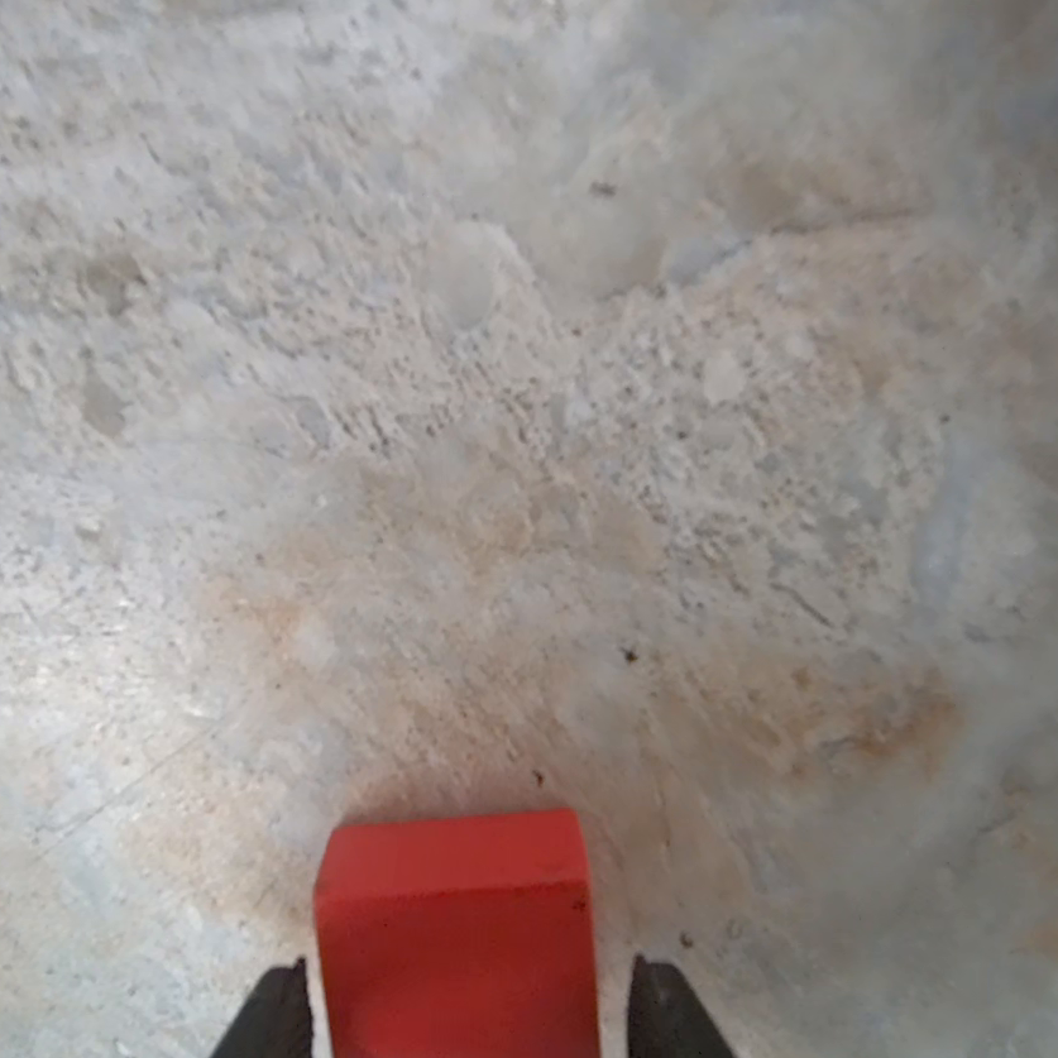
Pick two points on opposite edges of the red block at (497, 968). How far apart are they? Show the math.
Physical size ≈ 2.9 cm
Edge pixels: (323, 982), (593, 961)
Size in pixels = √((593 − 323)² + (982 − 961)²) = 271 px
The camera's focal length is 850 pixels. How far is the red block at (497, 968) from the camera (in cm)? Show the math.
Depth = focal length × physical size / size in pixels = 850 × 2.9 / 271 = 9.1 cm
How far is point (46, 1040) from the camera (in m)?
0.112
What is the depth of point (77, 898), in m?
0.108
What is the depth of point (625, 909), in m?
0.108
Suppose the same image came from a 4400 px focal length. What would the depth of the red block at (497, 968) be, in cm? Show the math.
Depth = focal length × physical size / size in pixels = 4400 × 2.9 / 271 = 47.1 cm
